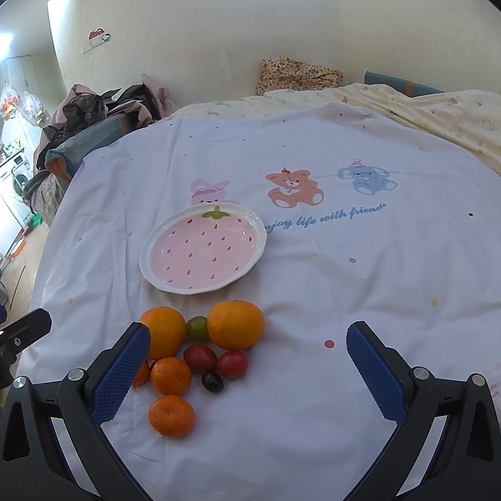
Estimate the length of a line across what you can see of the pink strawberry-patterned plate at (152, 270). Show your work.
Real span ~ 20.2 cm
Edge pixels: (143, 276), (262, 221)
Apparent span = sqrt((262 - 143)**2 + (276 - 221)**2) = 131 px
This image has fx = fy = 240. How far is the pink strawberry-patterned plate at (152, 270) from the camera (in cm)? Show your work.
Depth = focal length * real span / apparent span = 240 * 20.2 / 131 = 37.0 cm
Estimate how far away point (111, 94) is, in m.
1.016
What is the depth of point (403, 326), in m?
0.224
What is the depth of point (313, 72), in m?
1.255
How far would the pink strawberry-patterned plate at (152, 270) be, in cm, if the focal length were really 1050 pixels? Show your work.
Depth = focal length * real span / apparent span = 1050 * 20.2 / 131 = 161.9 cm
